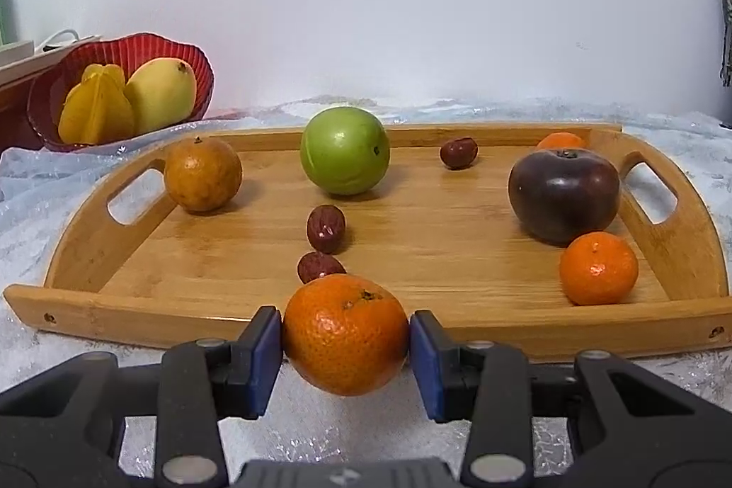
Which appears later when sweeping across the photo from left to right, the dark purple fruit at <566, 191> or the green apple?
A: the green apple B: the dark purple fruit
Answer: B
Towing the green apple and the mandarin at <342, 326> away from the lens together, is the green apple the trailing one?
A: no B: yes
Answer: A
When the wrist drifts left in the image from above the mandarin at <342, 326>, is it going toward or away from the dark purple fruit at <566, 191>?
A: away from B: toward
Answer: A
If I tell someone to run a cable straight from the camera to one object, which needs less cable, the green apple or the mandarin at <342, 326>?
A: the mandarin B: the green apple
Answer: A
